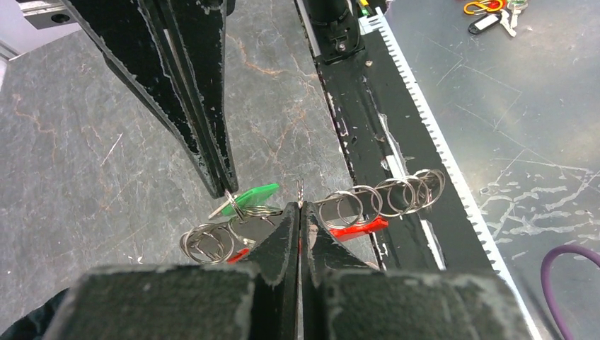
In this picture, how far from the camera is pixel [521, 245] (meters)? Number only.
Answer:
0.335
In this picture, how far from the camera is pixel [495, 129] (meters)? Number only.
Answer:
0.389
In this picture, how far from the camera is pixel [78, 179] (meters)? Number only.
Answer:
0.538
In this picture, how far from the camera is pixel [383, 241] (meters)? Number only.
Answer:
0.375
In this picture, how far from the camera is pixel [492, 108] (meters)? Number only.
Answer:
0.400
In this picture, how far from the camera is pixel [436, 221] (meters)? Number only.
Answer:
0.366
